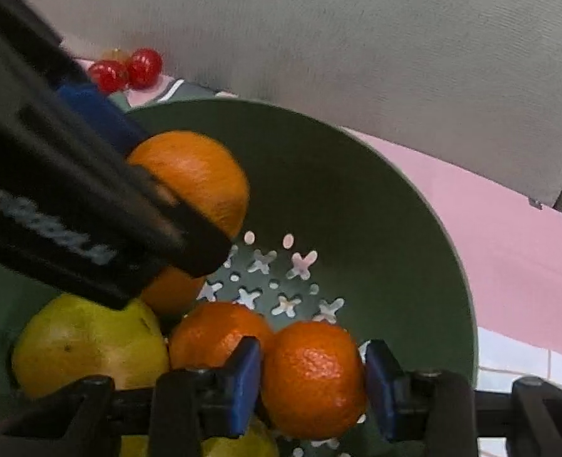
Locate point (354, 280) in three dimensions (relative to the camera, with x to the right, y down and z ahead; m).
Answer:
(0.033, 0.024, 0.211)

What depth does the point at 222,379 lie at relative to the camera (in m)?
0.103

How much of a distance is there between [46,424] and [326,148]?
0.480 feet

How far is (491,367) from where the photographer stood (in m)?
0.210

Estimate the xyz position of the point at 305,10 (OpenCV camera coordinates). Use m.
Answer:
(0.014, -0.145, 0.291)

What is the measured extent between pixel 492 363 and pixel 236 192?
0.503ft

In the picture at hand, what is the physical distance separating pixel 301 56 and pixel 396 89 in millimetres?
68

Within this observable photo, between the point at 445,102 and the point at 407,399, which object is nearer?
the point at 407,399

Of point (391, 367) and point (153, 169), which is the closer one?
point (391, 367)

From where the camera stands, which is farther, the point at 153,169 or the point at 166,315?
the point at 166,315

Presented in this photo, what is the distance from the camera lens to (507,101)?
0.276 m

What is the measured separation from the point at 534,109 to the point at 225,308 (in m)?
0.236

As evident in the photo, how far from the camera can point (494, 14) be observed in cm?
25.3

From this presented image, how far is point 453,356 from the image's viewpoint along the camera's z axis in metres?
0.148

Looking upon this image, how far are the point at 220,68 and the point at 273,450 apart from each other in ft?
0.878

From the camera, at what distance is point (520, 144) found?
0.941 feet

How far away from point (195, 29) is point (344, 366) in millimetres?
280

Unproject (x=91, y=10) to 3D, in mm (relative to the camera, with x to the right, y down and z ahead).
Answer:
(-161, -182, 344)

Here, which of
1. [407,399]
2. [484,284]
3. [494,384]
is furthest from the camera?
[484,284]

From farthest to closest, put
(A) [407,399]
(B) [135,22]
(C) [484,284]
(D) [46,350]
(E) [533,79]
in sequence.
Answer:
(B) [135,22] > (E) [533,79] > (C) [484,284] > (D) [46,350] > (A) [407,399]

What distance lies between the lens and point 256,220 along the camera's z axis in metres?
0.233

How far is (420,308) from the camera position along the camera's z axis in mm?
171

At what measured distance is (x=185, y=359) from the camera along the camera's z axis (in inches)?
6.79
